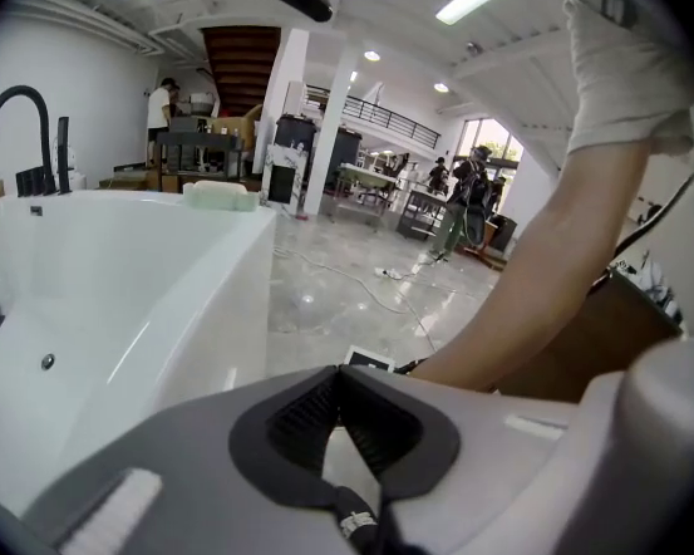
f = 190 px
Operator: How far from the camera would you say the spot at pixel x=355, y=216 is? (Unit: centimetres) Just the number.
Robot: 296.0
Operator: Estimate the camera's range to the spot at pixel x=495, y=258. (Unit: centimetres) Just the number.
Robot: 372.5
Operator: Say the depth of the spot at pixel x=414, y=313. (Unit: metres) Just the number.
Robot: 1.201
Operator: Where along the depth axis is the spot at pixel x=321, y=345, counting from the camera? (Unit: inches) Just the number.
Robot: 30.5
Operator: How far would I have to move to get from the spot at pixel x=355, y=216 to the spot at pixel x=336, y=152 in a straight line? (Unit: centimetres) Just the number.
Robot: 102.1
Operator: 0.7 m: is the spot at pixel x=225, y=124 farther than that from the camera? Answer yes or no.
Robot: Yes
